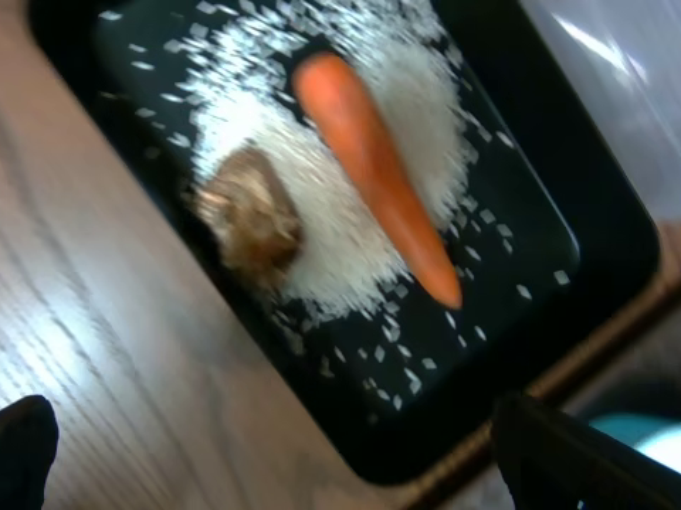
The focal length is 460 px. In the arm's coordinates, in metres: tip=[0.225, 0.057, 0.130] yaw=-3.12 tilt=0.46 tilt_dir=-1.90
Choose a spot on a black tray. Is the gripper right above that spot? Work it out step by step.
Black tray: at (572, 213)
Going straight down, the gripper lands at: (227, 313)
Gap right in the picture ≈ 0.187 m
Gap up in the picture ≈ 0.054 m
Picture right, in the arm's axes = (cos(yaw), sin(yaw)) = (cos(-3.12), sin(-3.12)) = (-1.000, -0.022)
Picture up, in the arm's axes = (-sin(yaw), cos(yaw)) = (0.022, -1.000)
Move = gap right * picture right + gap up * picture up = 0.187 * (-1.000, -0.022) + 0.054 * (0.022, -1.000) = (-0.186, -0.058) m
Goal = tip + move = (0.225, 0.057) + (-0.186, -0.058) = (0.039, -0.001) m
Distance to move = sqrt((-0.186)^2 + (-0.058)^2) = 0.195 m
Lined up (within 0.02 m)? 0.195 >= 0.02, so no
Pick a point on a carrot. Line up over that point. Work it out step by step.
Carrot: at (335, 99)
Going straight down, the gripper lands at: (227, 313)
Gap right in the picture ≈ 0.046 m
Gap up in the picture ≈ 0.101 m
Picture right, in the arm's axes = (cos(yaw), sin(yaw)) = (cos(-3.12), sin(-3.12)) = (-1.000, -0.022)
Picture up, in the arm's axes = (-sin(yaw), cos(yaw)) = (0.022, -1.000)
Move = gap right * picture right + gap up * picture up = 0.046 * (-1.000, -0.022) + 0.101 * (0.022, -1.000) = (-0.044, -0.102) m
Goal = tip + move = (0.225, 0.057) + (-0.044, -0.102) = (0.181, -0.045) m
Distance to move = sqrt((-0.044)^2 + (-0.102)^2) = 0.111 m
Lined up before the move (within 0.02 m)? 0.111 >= 0.02, so no
